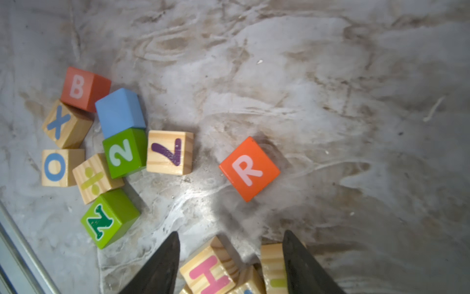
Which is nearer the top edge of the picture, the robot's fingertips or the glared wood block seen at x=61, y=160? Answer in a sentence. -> The glared wood block seen at x=61, y=160 is nearer the top of the picture than the robot's fingertips.
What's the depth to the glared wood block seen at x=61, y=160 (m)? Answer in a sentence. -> From the look of it, the glared wood block seen at x=61, y=160 is 0.140 m from the camera.
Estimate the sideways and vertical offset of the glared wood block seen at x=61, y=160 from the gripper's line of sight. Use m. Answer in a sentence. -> Lining up the fingers on the glared wood block seen at x=61, y=160 means moving them 0.145 m to the left and 0.015 m up.
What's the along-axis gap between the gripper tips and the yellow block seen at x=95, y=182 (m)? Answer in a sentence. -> Measured along the approach axis, the fingertips are short of the yellow block seen at x=95, y=182 by 0.043 m.
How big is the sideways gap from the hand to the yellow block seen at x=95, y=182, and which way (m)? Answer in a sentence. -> The TCP must translate sideways to align with the yellow block seen at x=95, y=182, by 0.110 m to the left.
